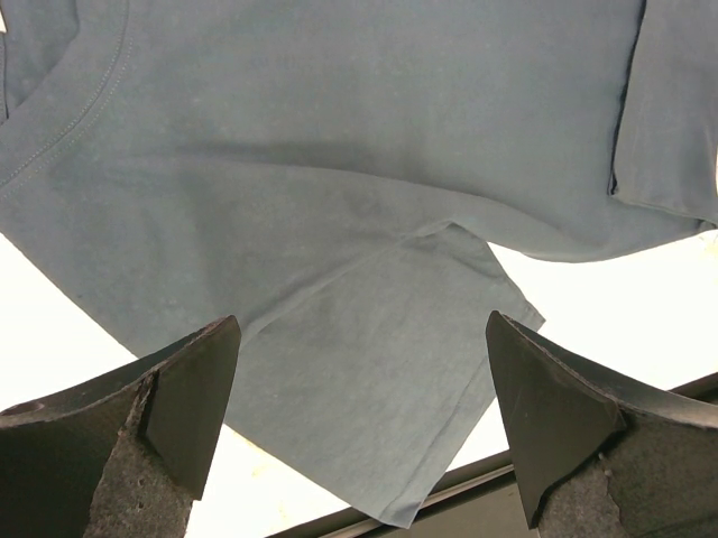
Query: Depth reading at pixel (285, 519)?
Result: It's roughly 301 millimetres from the lens.
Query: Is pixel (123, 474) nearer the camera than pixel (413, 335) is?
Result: yep
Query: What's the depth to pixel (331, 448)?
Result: Roughly 305 millimetres.
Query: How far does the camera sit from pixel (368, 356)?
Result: I'd say 305 millimetres.
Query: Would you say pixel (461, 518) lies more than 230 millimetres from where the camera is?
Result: yep
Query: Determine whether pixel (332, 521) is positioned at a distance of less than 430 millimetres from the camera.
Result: yep
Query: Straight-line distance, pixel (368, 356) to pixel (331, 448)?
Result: Just about 69 millimetres.
